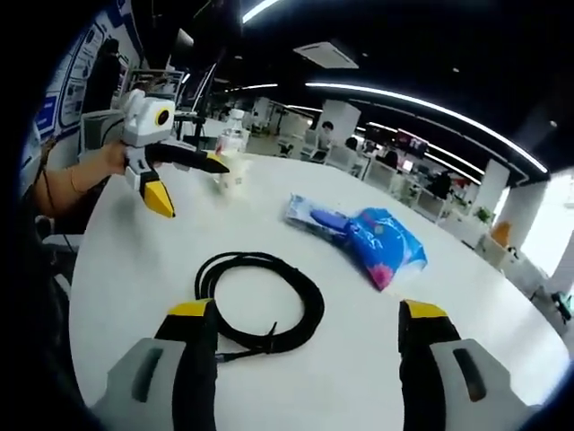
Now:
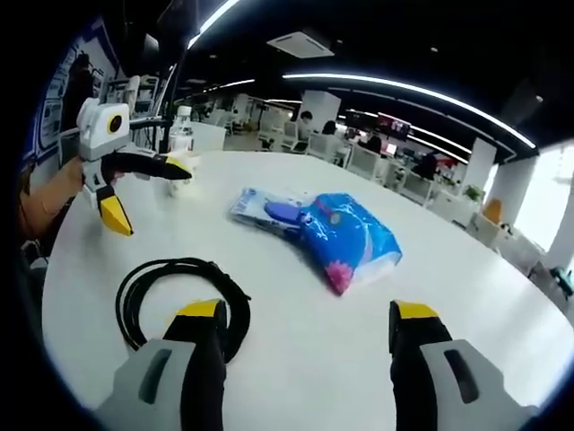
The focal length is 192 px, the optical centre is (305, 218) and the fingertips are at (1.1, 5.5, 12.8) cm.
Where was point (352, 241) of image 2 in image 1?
[394, 248]
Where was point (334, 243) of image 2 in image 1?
[378, 249]
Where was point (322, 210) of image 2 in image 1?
[368, 222]
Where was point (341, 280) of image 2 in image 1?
[383, 279]
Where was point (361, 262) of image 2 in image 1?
[401, 264]
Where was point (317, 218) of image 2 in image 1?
[363, 228]
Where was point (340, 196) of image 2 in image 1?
[383, 211]
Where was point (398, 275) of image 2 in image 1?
[422, 279]
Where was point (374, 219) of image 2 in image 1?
[408, 232]
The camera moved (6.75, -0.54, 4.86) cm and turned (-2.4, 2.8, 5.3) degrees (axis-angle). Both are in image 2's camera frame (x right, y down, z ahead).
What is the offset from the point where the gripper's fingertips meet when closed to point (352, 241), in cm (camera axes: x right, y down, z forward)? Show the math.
Same point in image 1: (394, 248)
Lens distortion: too large to triangulate
Depth by eye ≈ 22.5 cm
Right of the camera ≈ 5.7 cm
Down from the camera ≈ 2.8 cm
From the fingertips = (right, down, depth) − fingertips = (5.7, 2.8, 22.5) − (1.1, 5.5, 12.8) = (4.6, -2.7, 9.7) cm
Between the fingers? no
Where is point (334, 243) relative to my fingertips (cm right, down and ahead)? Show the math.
Same point in image 1: (378, 249)
Lens distortion: too large to triangulate
Depth by eye ≈ 23.7 cm
Right of the camera = (x − centre x) × depth ÷ focal length = (334 − 305) × 23.7 ÷ 192 = 3.6 cm
Down from the camera = (y − centre y) × depth ÷ focal length = (243 − 218) × 23.7 ÷ 192 = 3.1 cm
From the fingertips = (right, down, depth) − fingertips = (3.6, 3.1, 23.7) − (1.1, 5.5, 12.8) = (2.5, -2.4, 10.9) cm
Between the fingers? no
